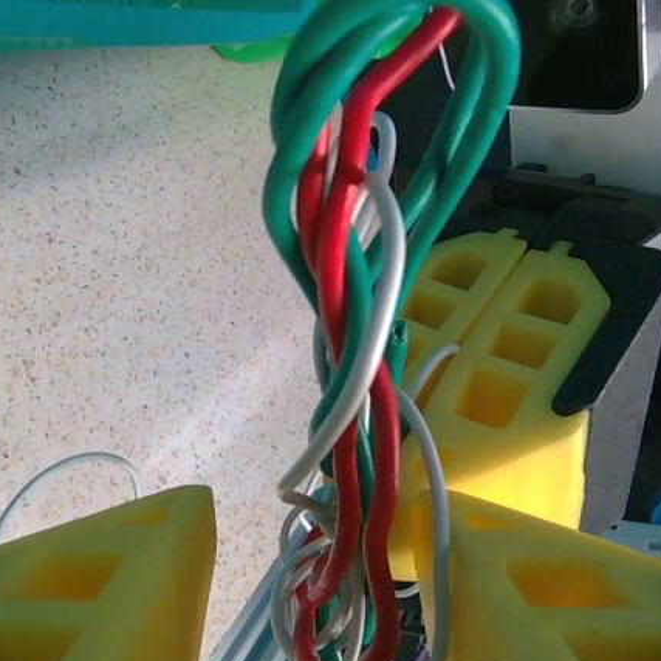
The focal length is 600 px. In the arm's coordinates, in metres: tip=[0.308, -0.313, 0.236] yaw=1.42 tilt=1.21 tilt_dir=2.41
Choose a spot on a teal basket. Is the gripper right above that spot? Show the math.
Teal basket: pixel (10, 3)
Spot straight below the gripper: left of the picture
Gap right in the picture ≈ -0.024 m, ignoring height (the point only appears right of the landing spot because of the viewpoint)
Gap up in the picture ≈ 0.168 m
Picture right, in the arm's axes = (cos(yaw), sin(yaw)) = (cos(1.42), sin(1.42)) = (0.150, 0.989)
Picture up, in the arm's axes = (-sin(yaw), cos(yaw)) = (-0.989, 0.150)
Move = gap right × picture right + gap up × picture up = -0.024 × (0.150, 0.989) + 0.168 × (-0.989, 0.150) = (-0.170, 0.001) m
Target = tip + move = (0.308, -0.313) + (-0.170, 0.001) = (0.138, -0.312) m
Length of the move = √((-0.170)² + 0.001²) = 0.170 m
Lined up (within 0.02 m)? 0.170 ≥ 0.02, so no
